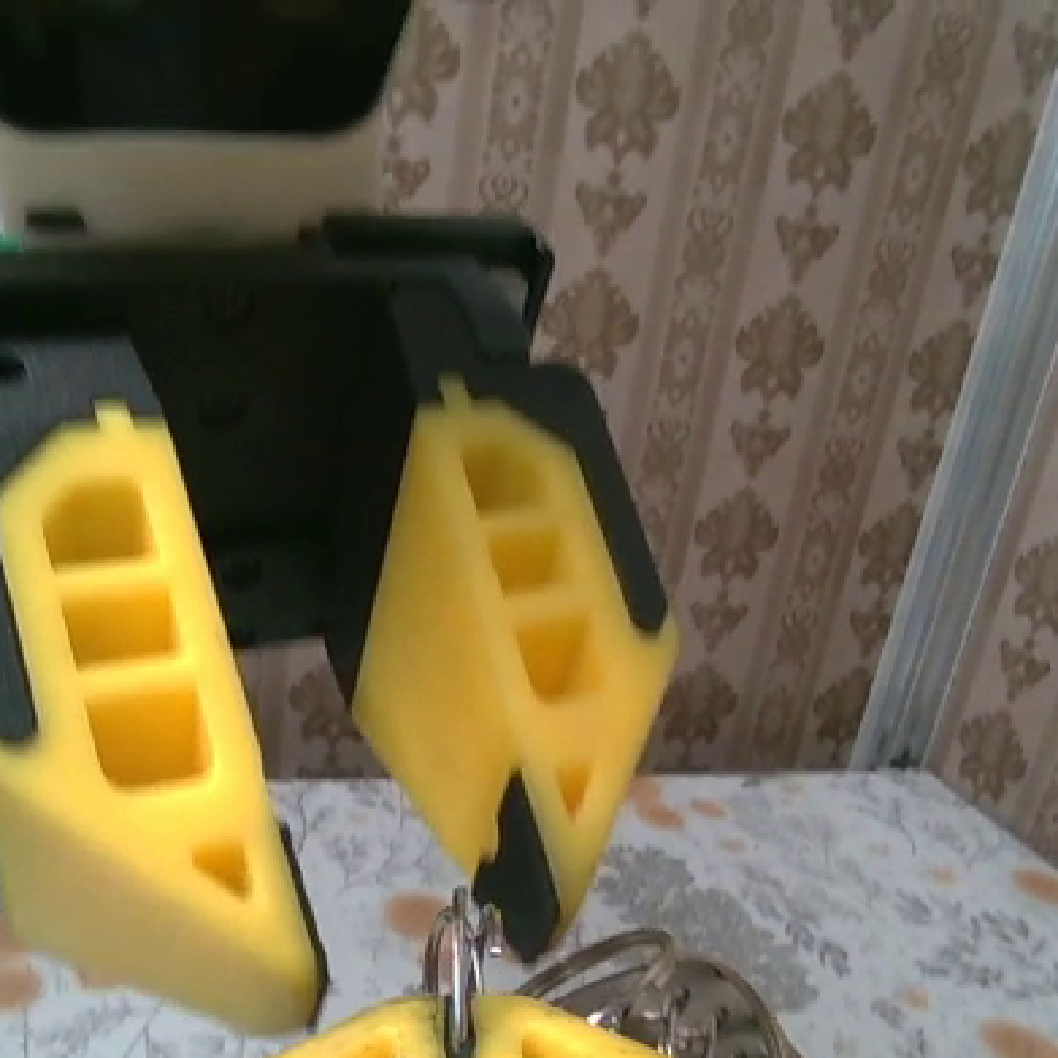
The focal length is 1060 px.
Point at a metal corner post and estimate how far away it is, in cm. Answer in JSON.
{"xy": [978, 407], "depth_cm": 76.5}
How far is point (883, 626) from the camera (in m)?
0.84
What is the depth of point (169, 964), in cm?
10.2
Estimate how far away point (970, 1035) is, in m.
0.52
